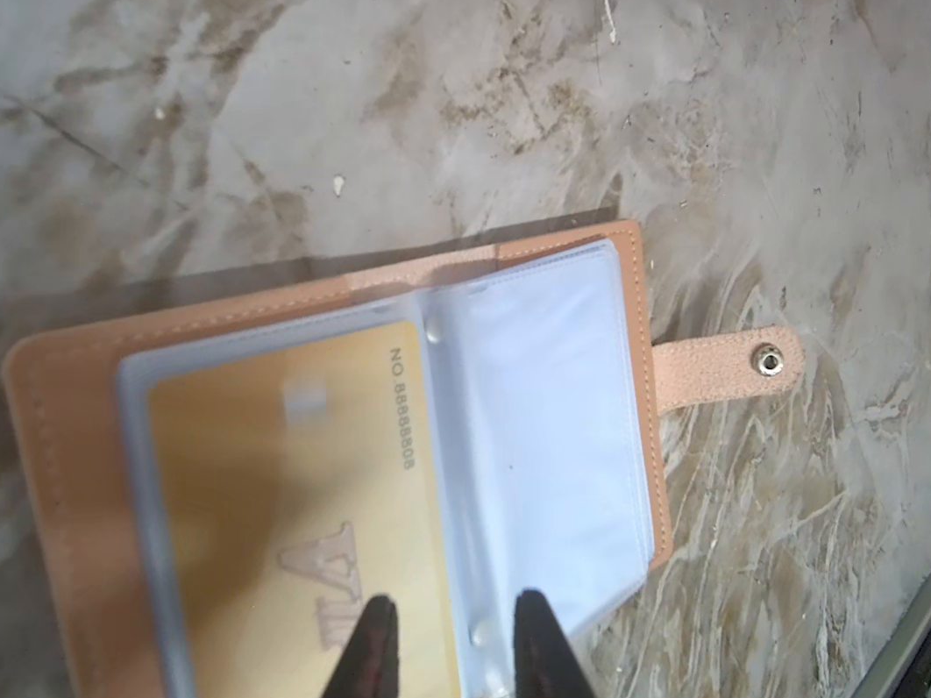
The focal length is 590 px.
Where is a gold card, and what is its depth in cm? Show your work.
Location: (294, 435)
Opposite edges: (178, 584), (442, 539)
Size in pixels = sqrt((442 - 178)^2 + (584 - 539)^2) = 268 px
Physical size ≈ 5.4 cm
Depth = focal length * physical size / size in pixels = 590 * 5.4 / 268 = 11.9 cm
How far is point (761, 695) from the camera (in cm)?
24.4
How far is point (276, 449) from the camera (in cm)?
10.9
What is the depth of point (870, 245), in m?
0.320
